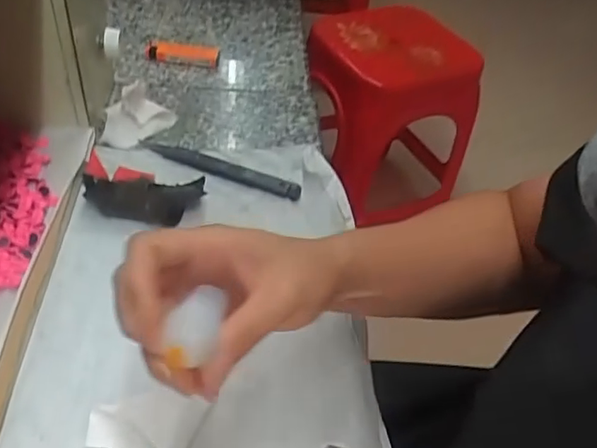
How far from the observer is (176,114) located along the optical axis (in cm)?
50.4

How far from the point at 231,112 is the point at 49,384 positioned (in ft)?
1.027

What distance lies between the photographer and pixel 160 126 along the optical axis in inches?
19.04

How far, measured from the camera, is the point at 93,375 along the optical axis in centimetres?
30.9

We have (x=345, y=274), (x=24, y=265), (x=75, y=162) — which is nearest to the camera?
(x=345, y=274)

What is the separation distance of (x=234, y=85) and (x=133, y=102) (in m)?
0.122

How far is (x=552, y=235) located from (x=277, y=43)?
41.9cm

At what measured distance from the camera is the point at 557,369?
26.6 centimetres

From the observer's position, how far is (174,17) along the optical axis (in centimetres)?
64.7

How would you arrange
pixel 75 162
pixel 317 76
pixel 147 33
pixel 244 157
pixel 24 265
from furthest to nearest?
pixel 317 76
pixel 147 33
pixel 244 157
pixel 75 162
pixel 24 265

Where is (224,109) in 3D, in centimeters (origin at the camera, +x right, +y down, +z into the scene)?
(-7.6, -11.3, 52.6)

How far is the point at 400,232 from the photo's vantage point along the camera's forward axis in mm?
347

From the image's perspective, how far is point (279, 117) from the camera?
1.732 ft

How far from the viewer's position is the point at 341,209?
1.446 ft

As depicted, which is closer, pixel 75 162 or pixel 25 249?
pixel 25 249

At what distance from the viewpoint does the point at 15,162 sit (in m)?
0.391

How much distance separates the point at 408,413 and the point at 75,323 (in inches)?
10.68

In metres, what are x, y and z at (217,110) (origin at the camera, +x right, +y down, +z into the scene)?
(-0.082, -0.112, 0.521)

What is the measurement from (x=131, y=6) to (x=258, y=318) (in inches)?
22.09

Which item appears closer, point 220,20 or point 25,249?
point 25,249

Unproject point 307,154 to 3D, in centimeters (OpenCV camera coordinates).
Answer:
(0.5, -6.1, 47.4)

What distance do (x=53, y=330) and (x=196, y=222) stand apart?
0.142 meters

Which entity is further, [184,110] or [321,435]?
[184,110]
